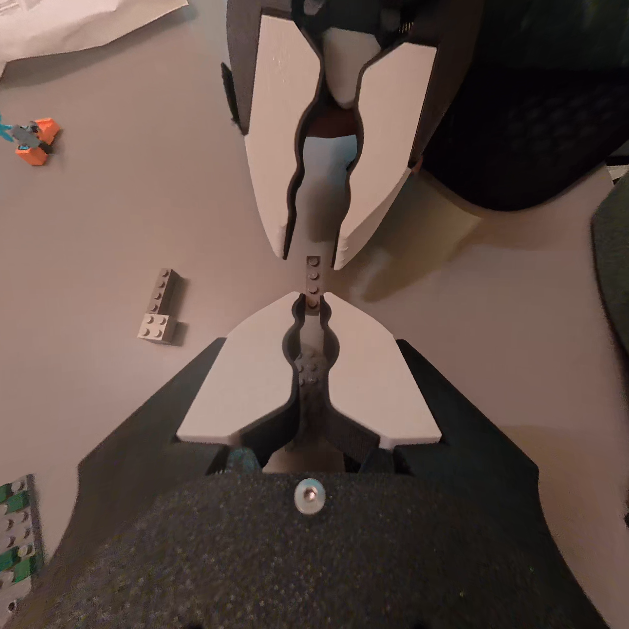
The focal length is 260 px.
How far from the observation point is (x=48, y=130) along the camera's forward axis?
0.754ft

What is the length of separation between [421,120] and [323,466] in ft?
0.562

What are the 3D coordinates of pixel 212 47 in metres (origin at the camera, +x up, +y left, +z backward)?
(0.270, 0.103, -0.267)

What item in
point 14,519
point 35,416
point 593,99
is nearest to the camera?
point 14,519

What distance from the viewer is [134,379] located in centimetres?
16.6

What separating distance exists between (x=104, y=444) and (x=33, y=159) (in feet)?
0.816

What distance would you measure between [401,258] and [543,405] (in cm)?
11.8

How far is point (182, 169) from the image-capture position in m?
0.219

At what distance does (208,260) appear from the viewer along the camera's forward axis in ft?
0.624

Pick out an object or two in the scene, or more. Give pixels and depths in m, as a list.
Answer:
- dark grey one-by-four plate (313,277): 0.144 m
- dark grey bar (160,306): 0.168 m
- dark grey half-round plate (309,371): 0.160 m

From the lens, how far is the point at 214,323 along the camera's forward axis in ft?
0.574

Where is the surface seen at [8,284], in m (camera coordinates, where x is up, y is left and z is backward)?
(0.022, 0.223, -0.192)

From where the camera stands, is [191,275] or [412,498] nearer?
[412,498]

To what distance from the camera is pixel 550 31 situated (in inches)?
6.67

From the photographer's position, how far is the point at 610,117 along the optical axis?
0.603 ft

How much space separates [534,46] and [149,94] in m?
0.314

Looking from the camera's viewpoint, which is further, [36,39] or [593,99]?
[36,39]

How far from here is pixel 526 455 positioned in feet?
0.451
